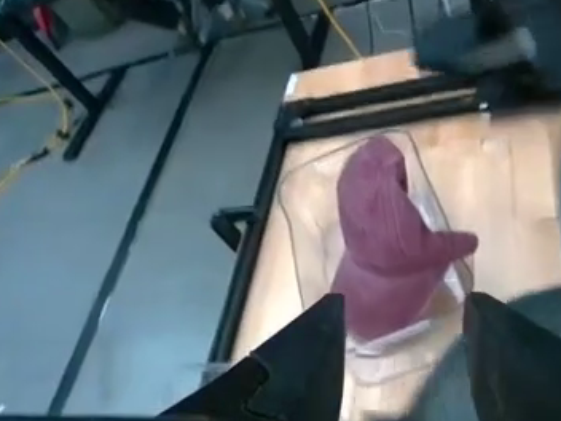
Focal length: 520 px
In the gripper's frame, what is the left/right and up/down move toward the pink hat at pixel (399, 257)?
Right: 0.025 m and down: 0.131 m
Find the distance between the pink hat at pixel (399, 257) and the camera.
About 0.477 m
